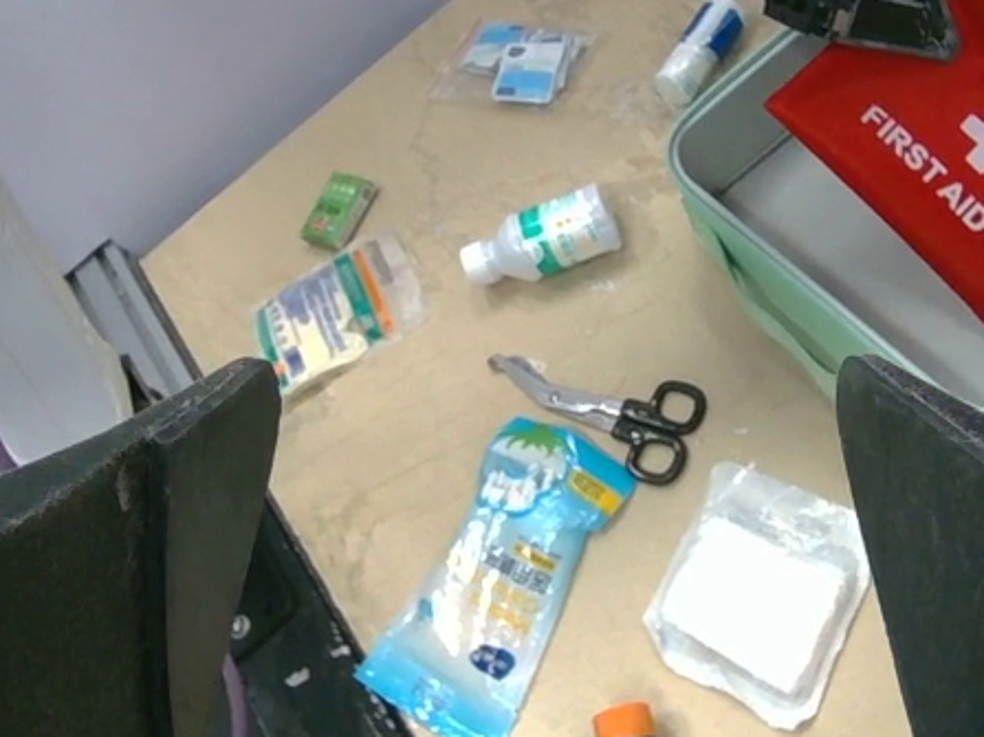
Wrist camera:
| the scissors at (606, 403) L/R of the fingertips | Right |
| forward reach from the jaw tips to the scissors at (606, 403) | 213 millimetres |
